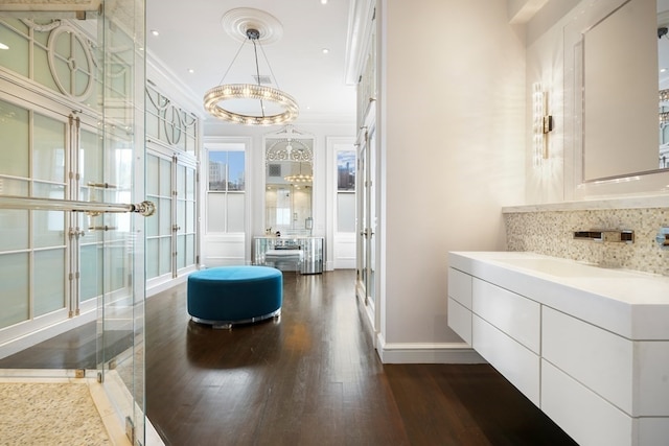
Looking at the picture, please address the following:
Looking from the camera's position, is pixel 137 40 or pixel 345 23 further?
pixel 345 23

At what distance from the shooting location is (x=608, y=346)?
928 millimetres

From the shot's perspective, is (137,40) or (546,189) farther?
(546,189)

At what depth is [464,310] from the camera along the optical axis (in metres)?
1.95

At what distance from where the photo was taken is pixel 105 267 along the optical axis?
1.97 meters

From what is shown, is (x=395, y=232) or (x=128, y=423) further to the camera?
(x=395, y=232)

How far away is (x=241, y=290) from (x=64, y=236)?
1.87 meters

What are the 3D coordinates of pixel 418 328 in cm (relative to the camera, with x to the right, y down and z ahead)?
(67, 84, 242)

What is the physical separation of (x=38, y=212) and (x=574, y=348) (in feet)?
13.4

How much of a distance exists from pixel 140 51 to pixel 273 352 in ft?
7.59

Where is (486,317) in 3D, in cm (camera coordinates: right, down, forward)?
(83, 51, 167)

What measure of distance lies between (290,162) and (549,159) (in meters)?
5.44

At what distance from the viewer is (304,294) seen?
4699mm

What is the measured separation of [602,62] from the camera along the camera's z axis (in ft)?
5.59

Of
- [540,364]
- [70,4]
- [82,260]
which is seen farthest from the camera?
[82,260]

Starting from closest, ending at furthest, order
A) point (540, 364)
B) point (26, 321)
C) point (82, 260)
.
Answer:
point (540, 364) → point (26, 321) → point (82, 260)

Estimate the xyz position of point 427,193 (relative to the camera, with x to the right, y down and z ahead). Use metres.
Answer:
(0.73, -0.23, 2.42)

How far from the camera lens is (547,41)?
2.18 meters

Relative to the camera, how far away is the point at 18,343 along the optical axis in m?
2.62

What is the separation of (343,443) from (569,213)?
1.82 metres

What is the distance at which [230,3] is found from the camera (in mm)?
3287

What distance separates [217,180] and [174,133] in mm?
1857

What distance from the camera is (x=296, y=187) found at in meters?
6.95
